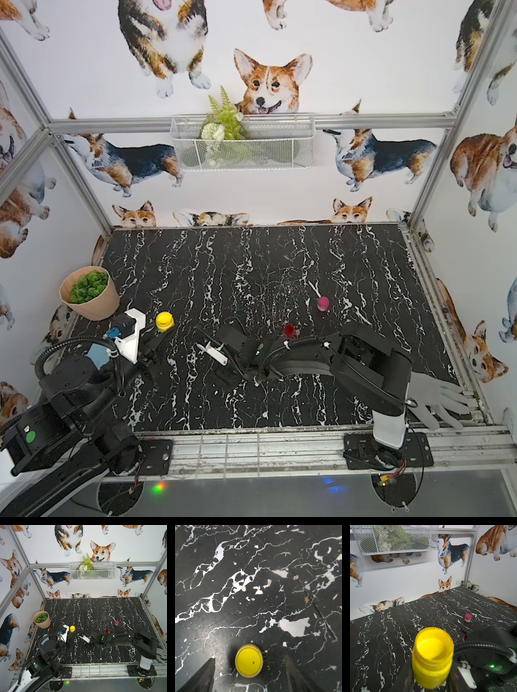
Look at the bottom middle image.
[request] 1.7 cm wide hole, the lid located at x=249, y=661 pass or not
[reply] No.
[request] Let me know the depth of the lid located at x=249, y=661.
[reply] Close to 0.109 m.
